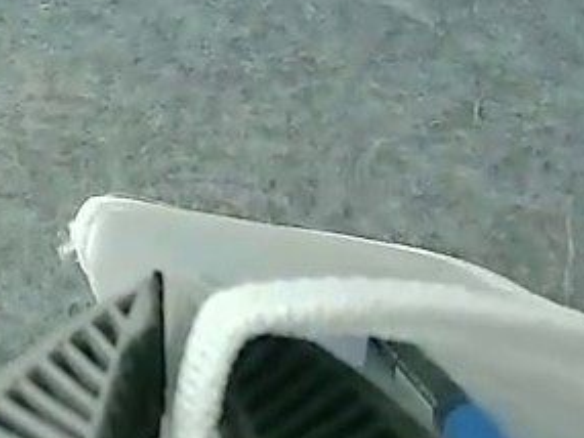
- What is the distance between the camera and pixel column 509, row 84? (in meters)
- 0.338 meters
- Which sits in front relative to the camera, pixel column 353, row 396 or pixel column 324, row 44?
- pixel column 353, row 396
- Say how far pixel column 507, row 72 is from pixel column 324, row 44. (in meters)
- 0.068 meters
